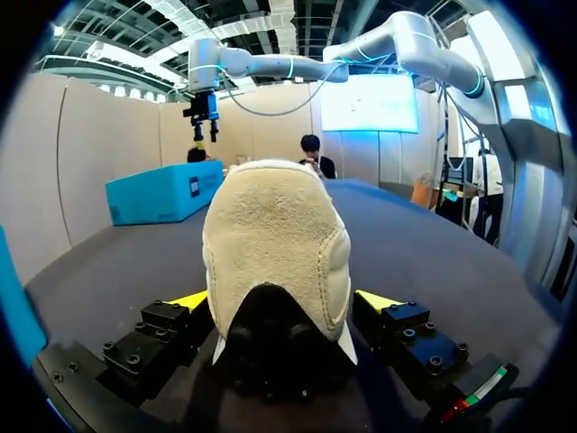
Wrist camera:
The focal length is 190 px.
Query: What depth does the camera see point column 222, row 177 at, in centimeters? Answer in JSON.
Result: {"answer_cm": 71.6}
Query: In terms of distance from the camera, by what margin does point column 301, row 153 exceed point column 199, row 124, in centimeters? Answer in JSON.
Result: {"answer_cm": 178.3}
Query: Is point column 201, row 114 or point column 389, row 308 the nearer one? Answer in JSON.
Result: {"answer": "point column 389, row 308"}
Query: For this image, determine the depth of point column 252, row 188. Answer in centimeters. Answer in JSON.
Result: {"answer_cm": 7.0}
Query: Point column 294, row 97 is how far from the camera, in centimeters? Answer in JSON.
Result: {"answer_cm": 205.7}
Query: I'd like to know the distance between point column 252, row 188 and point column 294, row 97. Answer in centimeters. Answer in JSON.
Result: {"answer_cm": 251.9}
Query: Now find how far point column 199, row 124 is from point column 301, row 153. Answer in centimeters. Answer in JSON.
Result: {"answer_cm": 191.7}
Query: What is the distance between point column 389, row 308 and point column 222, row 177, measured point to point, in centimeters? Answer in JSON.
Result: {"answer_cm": 74.4}
